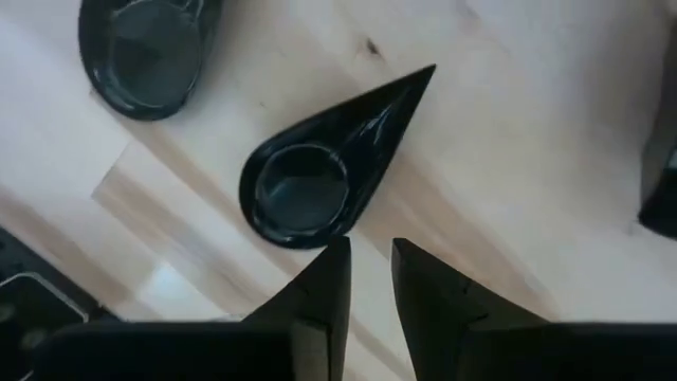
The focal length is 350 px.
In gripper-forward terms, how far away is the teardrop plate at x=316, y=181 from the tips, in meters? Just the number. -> 0.031
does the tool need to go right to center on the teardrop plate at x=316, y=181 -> nope
